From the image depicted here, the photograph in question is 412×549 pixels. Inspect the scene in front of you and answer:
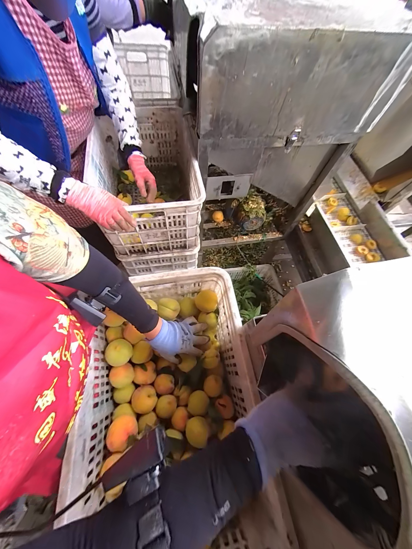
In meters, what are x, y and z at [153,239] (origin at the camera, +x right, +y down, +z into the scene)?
(-0.198, -0.129, 0.723)

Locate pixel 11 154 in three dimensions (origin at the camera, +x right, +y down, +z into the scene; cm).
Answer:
(-42.2, -26.2, 42.2)

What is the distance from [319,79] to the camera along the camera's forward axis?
531mm

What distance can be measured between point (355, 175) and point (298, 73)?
1114 millimetres

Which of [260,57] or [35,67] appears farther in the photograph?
[260,57]

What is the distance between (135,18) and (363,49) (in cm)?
75.3

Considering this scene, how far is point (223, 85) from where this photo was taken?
47.6 centimetres

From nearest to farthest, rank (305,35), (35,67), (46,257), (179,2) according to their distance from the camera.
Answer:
(46,257), (35,67), (305,35), (179,2)

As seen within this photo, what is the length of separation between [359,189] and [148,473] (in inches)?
65.76

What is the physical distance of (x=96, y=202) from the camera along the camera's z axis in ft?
1.65

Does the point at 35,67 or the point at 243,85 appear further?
the point at 243,85

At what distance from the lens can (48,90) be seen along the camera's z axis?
0.44 metres

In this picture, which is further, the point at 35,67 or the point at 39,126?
the point at 39,126

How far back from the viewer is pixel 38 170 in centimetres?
44.6

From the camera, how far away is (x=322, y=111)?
615mm

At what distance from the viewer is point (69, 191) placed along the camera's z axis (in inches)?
18.82

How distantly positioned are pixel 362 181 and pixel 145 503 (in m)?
1.78

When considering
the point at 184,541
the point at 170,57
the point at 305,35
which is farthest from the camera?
the point at 170,57

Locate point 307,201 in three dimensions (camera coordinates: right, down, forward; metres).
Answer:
(0.533, -0.381, 1.016)

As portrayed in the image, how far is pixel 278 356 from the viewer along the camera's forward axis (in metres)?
0.32

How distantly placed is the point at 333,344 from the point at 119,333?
514 mm

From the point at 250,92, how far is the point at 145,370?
79.1 cm

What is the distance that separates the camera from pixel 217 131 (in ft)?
1.95
